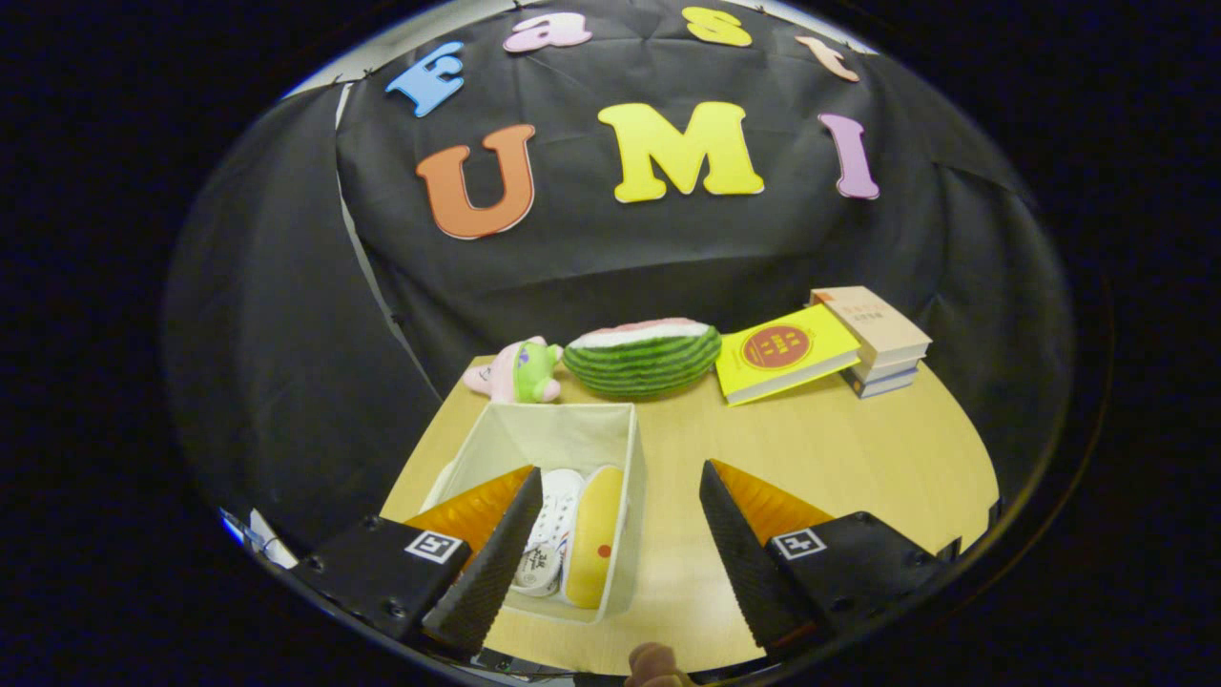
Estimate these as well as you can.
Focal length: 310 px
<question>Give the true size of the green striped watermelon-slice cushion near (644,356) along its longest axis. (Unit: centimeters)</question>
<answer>27.8 centimeters.</answer>
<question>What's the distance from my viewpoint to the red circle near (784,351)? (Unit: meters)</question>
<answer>About 0.521 meters.</answer>
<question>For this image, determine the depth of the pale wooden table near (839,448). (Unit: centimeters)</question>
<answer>That's 37.5 centimeters.</answer>
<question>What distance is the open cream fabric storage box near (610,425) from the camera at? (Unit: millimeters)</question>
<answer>Looks like 341 millimeters.</answer>
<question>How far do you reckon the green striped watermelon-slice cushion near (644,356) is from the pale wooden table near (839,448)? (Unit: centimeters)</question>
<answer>~38.1 centimeters</answer>
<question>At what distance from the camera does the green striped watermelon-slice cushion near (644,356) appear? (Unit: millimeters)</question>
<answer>Around 495 millimeters.</answer>
